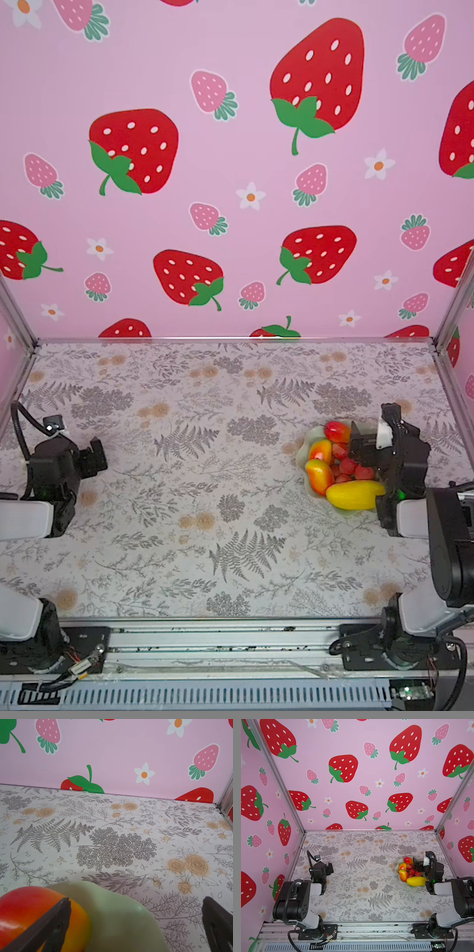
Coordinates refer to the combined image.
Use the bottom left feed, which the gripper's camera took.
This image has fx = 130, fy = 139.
To touch the reddest mango at (15, 915), the robot must shift its gripper 8.4 centimetres to the left, 0.6 centimetres down and 0.2 centimetres back.
